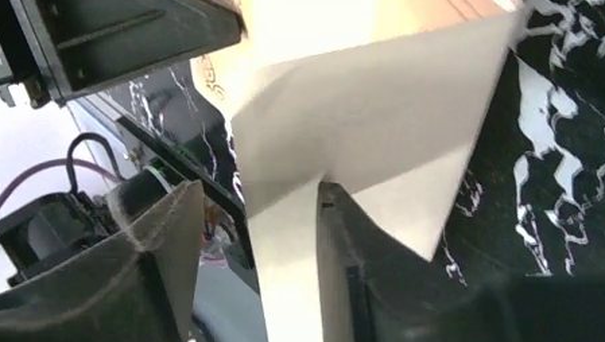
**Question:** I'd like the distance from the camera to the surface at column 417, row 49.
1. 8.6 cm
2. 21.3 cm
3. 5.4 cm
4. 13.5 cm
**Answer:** 4

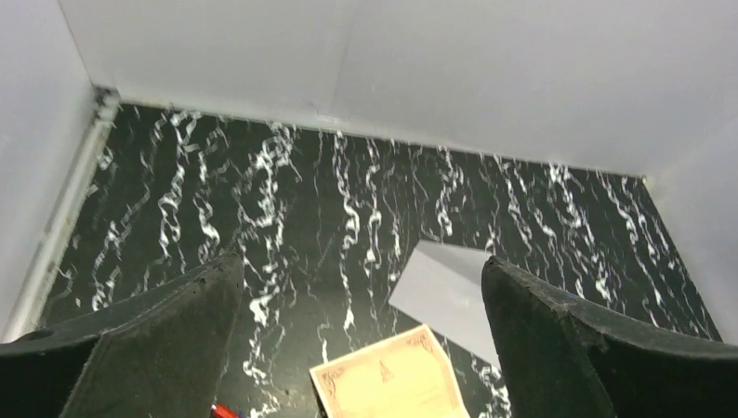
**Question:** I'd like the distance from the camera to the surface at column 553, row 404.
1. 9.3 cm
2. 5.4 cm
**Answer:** 1

